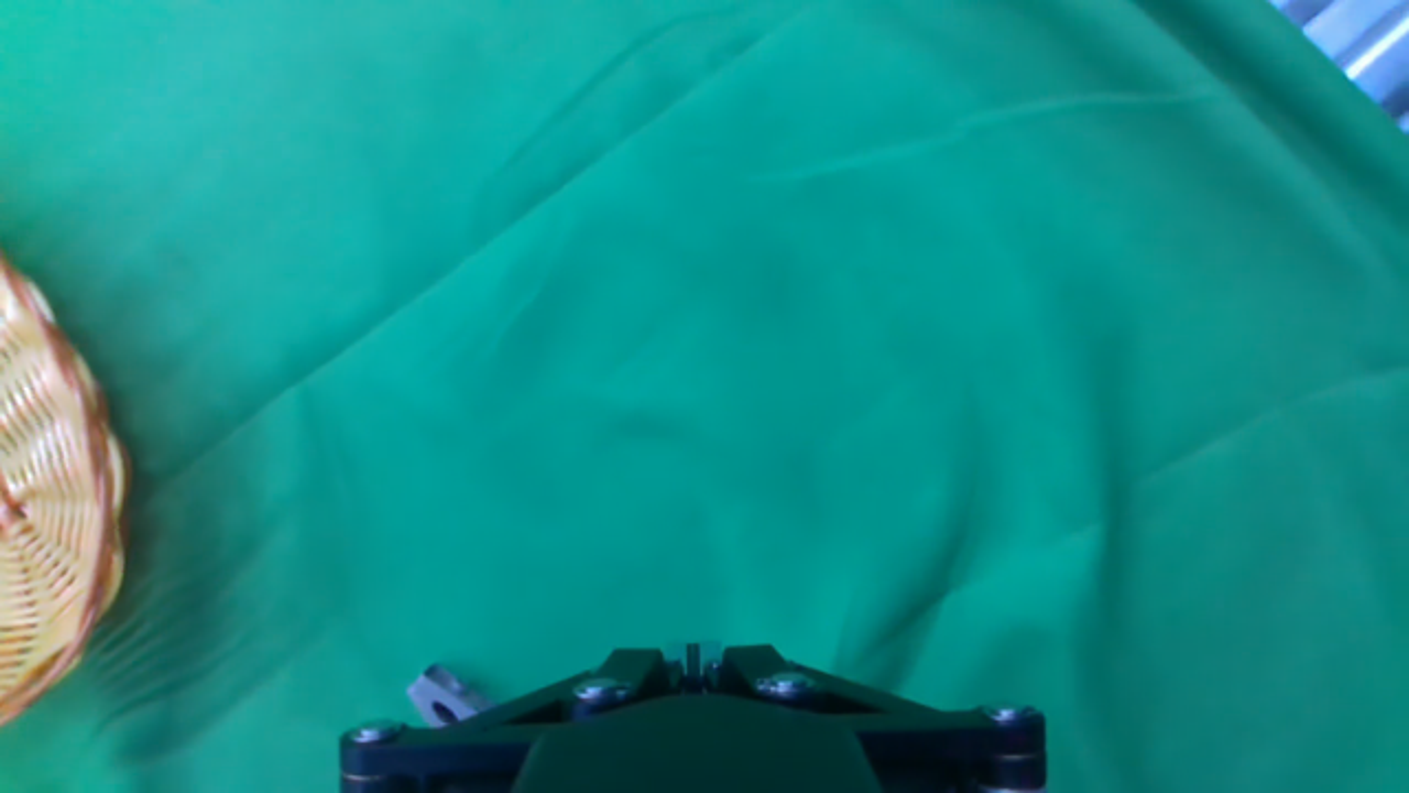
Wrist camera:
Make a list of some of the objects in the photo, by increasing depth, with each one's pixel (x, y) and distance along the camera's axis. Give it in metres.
- green cloth: [1053, 355], 0.311 m
- gray metal block: [437, 694], 0.324 m
- wicker basket: [62, 470], 0.329 m

